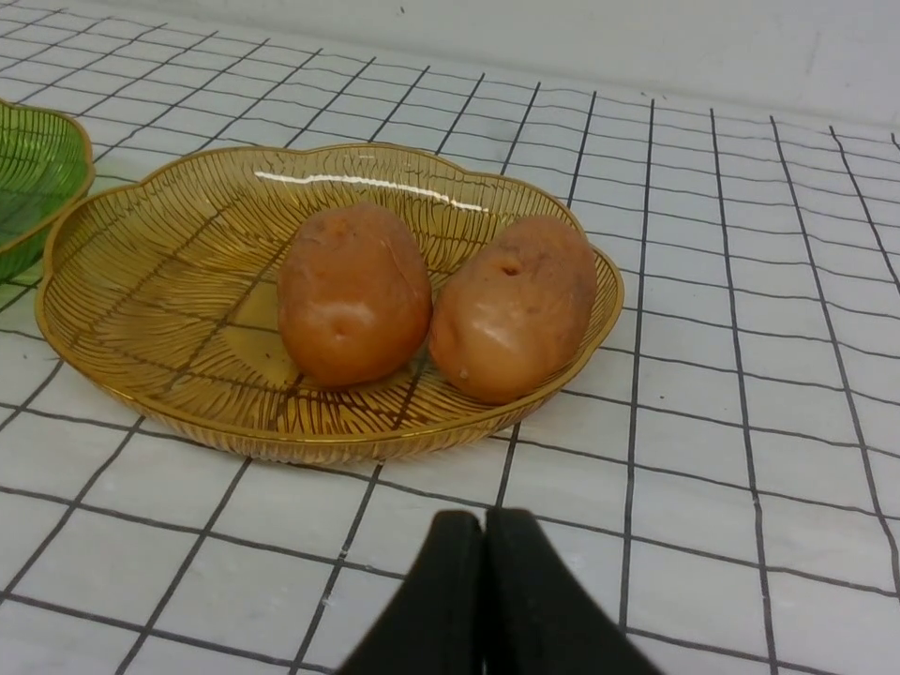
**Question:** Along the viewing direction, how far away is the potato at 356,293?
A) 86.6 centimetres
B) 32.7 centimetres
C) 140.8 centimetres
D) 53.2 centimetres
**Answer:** B) 32.7 centimetres

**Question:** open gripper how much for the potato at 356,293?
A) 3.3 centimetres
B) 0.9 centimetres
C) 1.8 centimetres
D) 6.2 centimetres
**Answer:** D) 6.2 centimetres

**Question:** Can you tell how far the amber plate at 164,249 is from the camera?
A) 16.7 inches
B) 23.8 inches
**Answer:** A) 16.7 inches

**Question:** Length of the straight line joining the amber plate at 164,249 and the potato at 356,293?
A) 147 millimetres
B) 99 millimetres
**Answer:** A) 147 millimetres

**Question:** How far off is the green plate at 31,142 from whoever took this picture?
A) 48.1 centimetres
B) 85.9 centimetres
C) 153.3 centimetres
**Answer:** A) 48.1 centimetres

